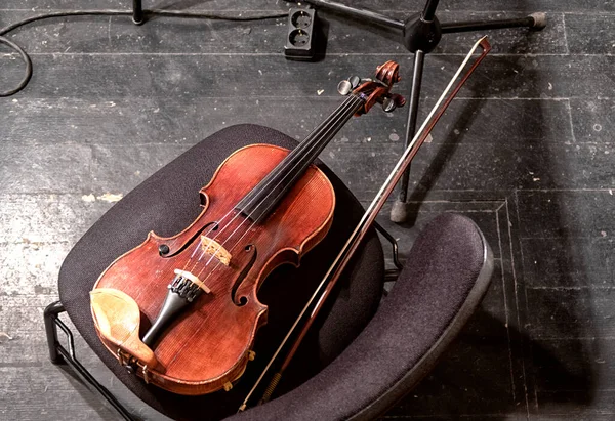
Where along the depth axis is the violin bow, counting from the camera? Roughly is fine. 1.5 meters
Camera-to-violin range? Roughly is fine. 1.4 meters
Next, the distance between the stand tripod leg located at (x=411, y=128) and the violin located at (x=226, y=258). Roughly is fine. 0.6 meters
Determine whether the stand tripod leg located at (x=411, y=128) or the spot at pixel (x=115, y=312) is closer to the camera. the spot at pixel (x=115, y=312)
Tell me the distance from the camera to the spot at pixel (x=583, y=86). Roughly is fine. 2.0 meters
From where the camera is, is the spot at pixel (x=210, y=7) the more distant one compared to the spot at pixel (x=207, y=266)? yes
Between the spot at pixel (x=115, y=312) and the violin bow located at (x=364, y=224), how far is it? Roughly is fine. 0.4 meters
